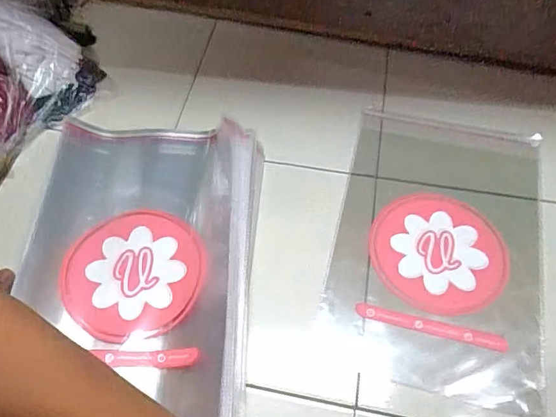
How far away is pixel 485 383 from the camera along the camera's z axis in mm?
499

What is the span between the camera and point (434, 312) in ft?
1.781

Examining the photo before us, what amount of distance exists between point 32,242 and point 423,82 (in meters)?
0.656

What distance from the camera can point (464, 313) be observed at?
21.48 inches

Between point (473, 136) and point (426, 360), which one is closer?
point (426, 360)

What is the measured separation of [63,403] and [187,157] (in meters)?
0.394

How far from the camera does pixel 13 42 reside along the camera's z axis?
0.665 m

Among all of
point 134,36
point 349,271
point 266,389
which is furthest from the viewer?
point 134,36

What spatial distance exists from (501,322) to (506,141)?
27.3 cm

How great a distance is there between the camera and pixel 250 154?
24.56 inches

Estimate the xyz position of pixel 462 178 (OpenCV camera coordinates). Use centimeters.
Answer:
(25.1, -4.1, 63.9)

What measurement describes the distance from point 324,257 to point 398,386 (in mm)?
166

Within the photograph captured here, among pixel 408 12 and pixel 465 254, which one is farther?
pixel 408 12

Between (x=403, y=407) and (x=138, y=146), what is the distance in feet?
1.508

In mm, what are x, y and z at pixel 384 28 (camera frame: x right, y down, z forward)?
(197, -334, 869)

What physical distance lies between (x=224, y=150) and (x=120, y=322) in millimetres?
258

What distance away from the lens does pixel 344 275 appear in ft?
1.838

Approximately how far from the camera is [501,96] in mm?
722

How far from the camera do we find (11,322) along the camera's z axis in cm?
27.5

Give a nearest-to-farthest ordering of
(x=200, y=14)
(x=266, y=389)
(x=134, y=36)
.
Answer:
(x=266, y=389), (x=200, y=14), (x=134, y=36)

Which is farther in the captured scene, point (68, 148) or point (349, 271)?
point (68, 148)

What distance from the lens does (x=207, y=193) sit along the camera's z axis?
2.096ft

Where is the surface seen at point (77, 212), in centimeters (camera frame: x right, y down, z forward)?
(-29.1, 0.6, 64.8)
